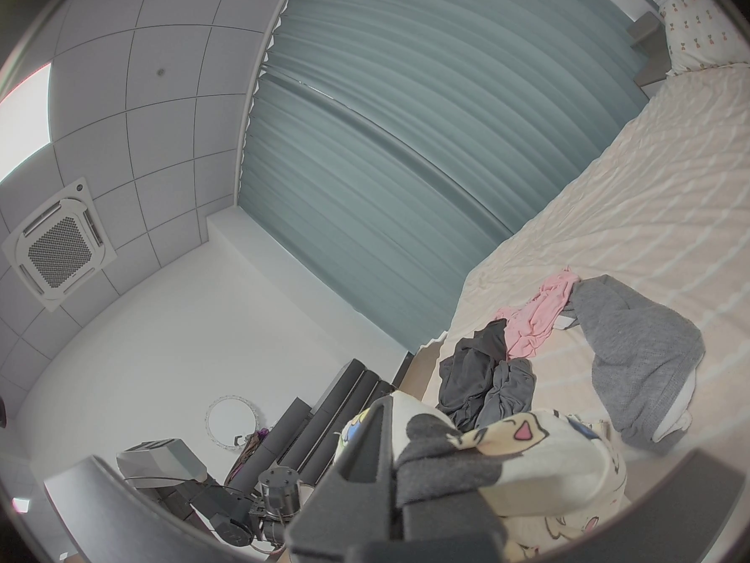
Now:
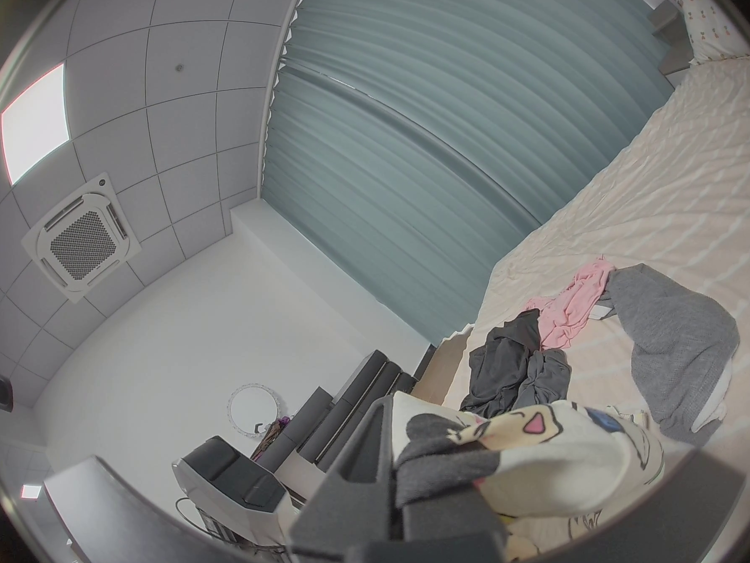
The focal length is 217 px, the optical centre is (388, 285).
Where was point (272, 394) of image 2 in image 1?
[250, 406]
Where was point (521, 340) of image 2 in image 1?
[487, 350]
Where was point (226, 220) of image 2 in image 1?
[202, 228]
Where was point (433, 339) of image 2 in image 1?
[411, 347]
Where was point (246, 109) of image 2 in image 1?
[225, 115]
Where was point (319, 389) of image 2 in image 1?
[297, 400]
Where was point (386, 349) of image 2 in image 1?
[363, 357]
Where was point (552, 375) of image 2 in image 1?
[517, 385]
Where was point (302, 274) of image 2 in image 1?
[278, 283]
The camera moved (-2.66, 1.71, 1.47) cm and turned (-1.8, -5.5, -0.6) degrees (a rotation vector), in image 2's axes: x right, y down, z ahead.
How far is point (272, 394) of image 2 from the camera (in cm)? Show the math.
In image 1: (250, 406)
Lens distortion: too large to triangulate
Depth ~ 178.1 cm
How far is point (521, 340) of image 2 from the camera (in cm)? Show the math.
In image 1: (487, 350)
Lens distortion: too large to triangulate
Depth ~ 43.4 cm
